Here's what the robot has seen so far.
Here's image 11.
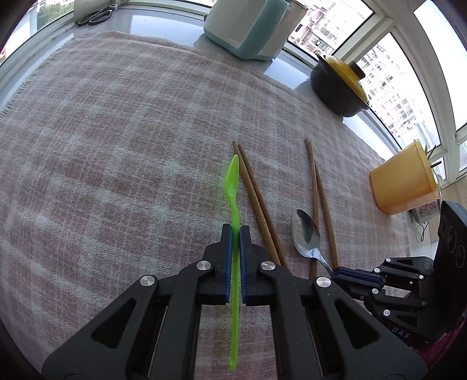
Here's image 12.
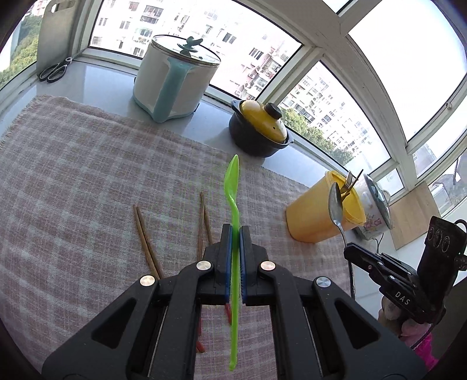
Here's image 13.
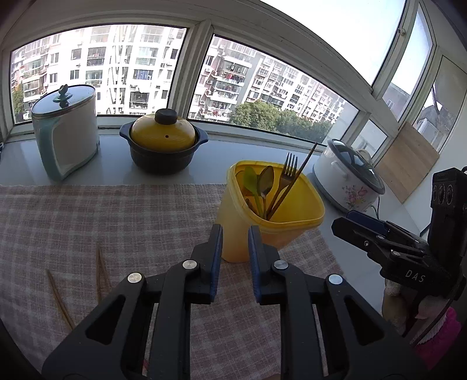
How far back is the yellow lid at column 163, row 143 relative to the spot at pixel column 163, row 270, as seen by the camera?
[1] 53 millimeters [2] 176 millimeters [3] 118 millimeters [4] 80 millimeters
4

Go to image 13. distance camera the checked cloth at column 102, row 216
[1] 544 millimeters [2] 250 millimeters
2

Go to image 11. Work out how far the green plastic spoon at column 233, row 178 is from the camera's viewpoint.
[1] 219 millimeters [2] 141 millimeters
2

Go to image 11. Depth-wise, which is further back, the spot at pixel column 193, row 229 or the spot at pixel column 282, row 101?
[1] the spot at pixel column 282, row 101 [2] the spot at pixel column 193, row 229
1

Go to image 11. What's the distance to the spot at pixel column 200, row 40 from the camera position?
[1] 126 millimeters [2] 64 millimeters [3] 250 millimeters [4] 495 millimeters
3

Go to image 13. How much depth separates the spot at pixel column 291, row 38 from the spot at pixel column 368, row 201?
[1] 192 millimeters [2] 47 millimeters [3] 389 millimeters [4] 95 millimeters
4

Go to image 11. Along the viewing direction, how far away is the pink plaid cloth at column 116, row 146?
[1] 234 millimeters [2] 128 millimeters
2

